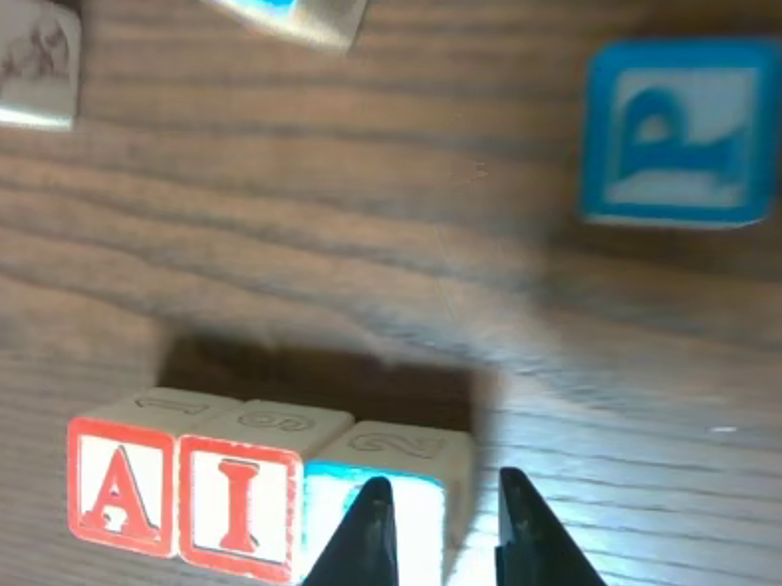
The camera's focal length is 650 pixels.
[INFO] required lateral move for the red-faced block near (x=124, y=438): left
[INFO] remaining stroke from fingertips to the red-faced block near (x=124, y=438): 45 mm
